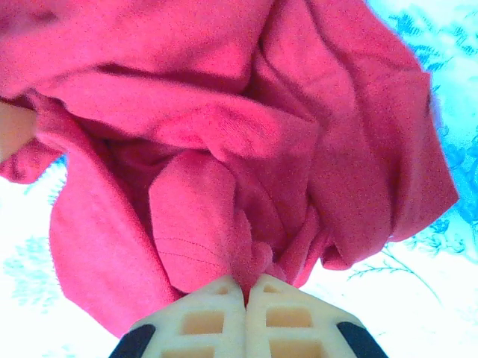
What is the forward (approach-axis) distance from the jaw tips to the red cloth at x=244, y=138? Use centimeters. Still 5.8 cm.
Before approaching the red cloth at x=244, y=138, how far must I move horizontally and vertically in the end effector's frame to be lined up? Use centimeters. It's 0.1 cm to the right and 3.2 cm up in the gripper's frame.
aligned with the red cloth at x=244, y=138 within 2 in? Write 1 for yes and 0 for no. 1
